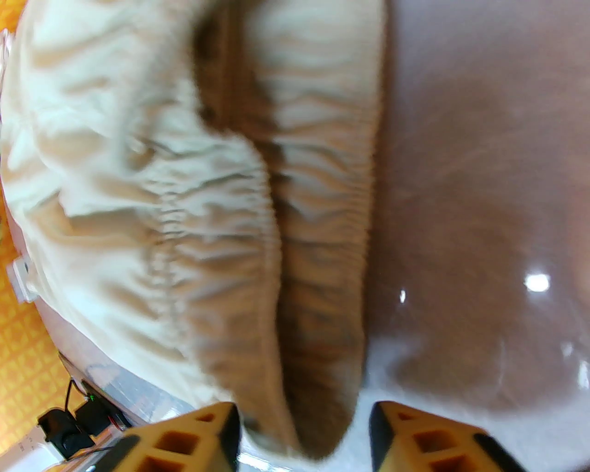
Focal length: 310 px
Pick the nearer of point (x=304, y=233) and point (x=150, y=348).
Point (x=304, y=233).

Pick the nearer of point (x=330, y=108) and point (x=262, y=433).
Point (x=330, y=108).

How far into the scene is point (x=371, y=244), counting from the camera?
8.2 centimetres.

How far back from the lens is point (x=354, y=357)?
9.2 centimetres.

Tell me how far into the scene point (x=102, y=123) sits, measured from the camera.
9.8 centimetres.

